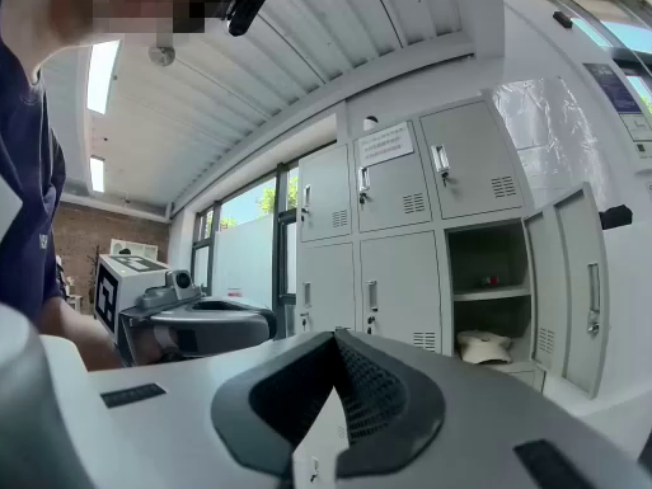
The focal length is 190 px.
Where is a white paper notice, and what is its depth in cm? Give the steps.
Position in the image: (387, 144)
Edge pixels: (358, 152), (411, 136)
Span in the image = √((411 - 358)² + (152 - 136)²) = 55 px
True span ≈ 21.5 cm
Distance from the camera = focal length × true span / span in the image = 190 × 21.5 / 55 = 74.3 cm
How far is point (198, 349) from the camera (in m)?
0.11
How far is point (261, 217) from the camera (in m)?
2.19
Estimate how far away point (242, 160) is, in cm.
213.0
